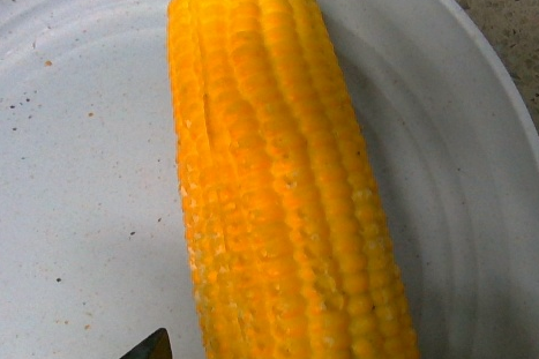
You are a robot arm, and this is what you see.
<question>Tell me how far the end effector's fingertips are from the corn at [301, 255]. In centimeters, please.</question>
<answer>2.2</answer>
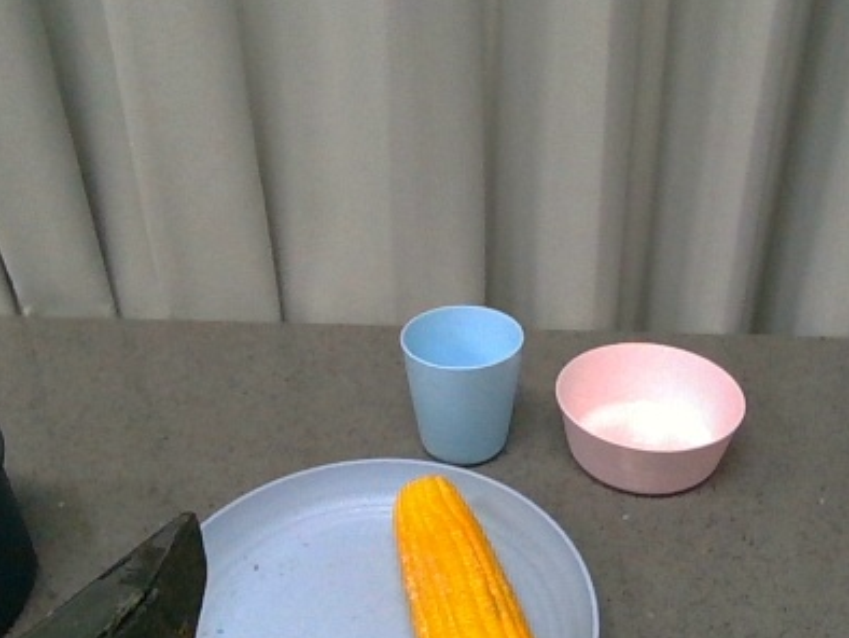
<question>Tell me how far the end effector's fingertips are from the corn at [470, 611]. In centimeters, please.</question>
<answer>30.5</answer>
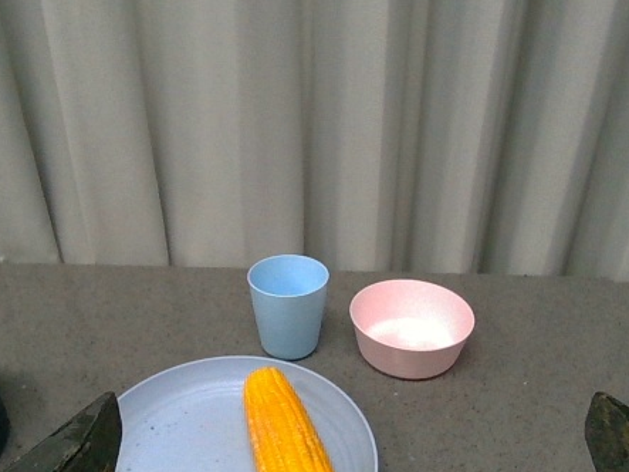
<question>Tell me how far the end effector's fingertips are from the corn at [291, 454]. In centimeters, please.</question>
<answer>30.7</answer>
